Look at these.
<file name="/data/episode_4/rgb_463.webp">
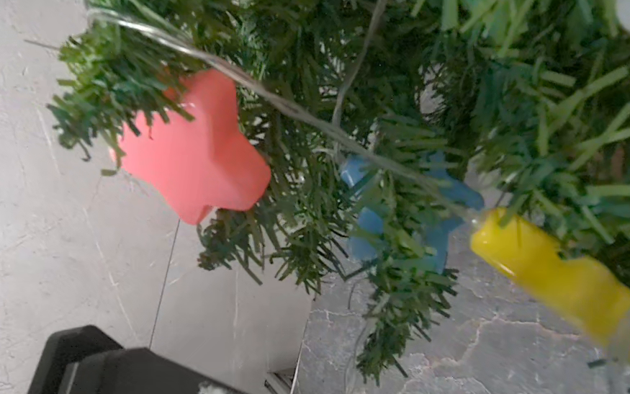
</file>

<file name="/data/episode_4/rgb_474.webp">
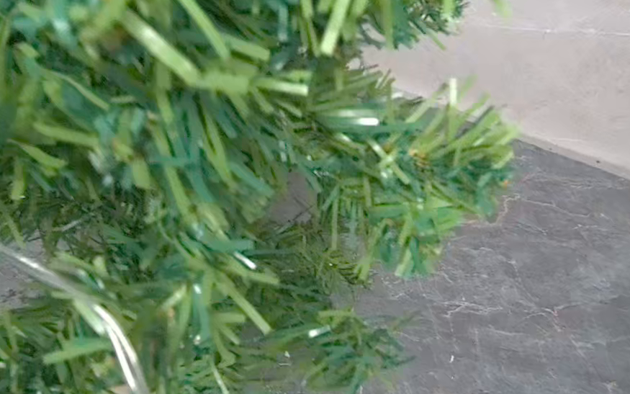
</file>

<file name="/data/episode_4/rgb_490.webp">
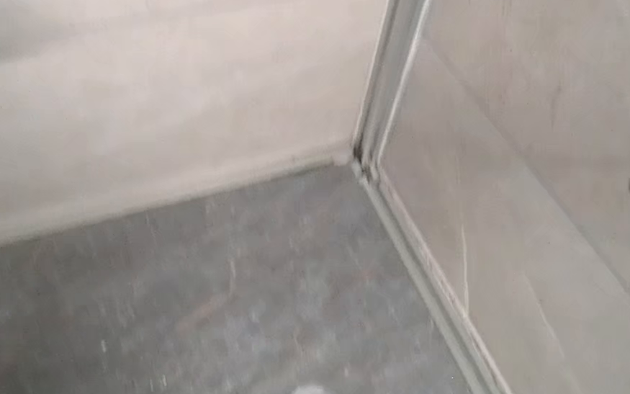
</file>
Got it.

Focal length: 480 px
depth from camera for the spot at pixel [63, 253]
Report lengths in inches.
Depth: 22.6in.
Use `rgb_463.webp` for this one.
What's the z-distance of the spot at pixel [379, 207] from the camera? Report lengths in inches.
Around 6.9in.
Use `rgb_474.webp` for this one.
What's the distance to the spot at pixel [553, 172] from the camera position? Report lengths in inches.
22.7in from the camera.
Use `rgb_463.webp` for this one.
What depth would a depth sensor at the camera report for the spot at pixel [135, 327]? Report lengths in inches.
Depth: 23.2in.
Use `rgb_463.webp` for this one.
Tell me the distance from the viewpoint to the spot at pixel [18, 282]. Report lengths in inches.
The spot at pixel [18, 282] sits about 21.0in away.
